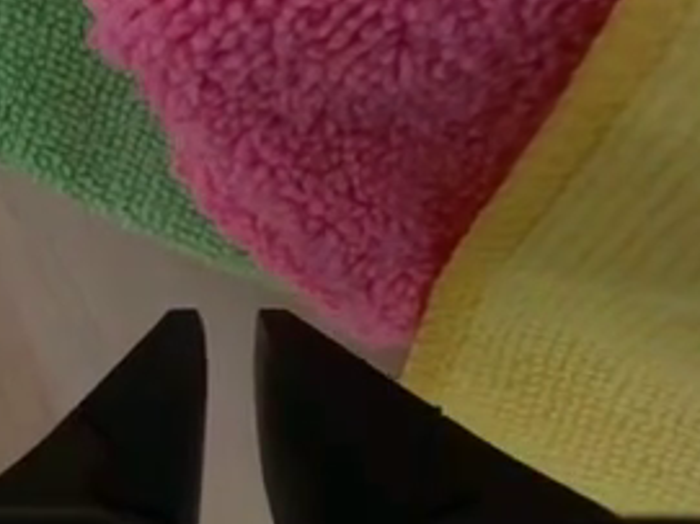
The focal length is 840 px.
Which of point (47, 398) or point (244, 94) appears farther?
point (47, 398)

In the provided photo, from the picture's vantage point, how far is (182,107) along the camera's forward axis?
9.2 cm

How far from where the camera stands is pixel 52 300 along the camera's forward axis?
0.151m

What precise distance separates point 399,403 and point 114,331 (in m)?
0.086

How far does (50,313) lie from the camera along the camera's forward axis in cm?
15.1

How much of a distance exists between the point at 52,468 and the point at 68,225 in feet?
0.305

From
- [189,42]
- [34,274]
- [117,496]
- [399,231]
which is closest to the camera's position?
[117,496]

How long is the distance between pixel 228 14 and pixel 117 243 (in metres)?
0.075

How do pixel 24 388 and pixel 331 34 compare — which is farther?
pixel 24 388

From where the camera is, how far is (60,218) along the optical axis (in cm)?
14.8

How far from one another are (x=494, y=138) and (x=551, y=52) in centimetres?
1.2

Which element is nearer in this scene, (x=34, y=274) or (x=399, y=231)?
(x=399, y=231)

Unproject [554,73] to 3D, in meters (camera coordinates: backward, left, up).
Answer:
(-0.096, -0.021, 0.021)

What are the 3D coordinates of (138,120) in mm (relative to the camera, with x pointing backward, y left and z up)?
(-125, 33, 22)

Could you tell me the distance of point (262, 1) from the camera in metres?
0.084

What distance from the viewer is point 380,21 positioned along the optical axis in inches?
3.44

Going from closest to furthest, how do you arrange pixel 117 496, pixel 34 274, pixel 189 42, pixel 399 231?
pixel 117 496 → pixel 189 42 → pixel 399 231 → pixel 34 274

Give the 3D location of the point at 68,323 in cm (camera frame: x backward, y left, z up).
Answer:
(-15.1, 5.3, -1.2)

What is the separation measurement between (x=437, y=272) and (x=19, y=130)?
0.219 feet

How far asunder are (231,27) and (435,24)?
2.1cm

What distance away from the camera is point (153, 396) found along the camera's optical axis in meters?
0.077

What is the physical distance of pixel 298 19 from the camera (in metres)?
0.086

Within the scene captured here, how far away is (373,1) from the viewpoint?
0.086 meters
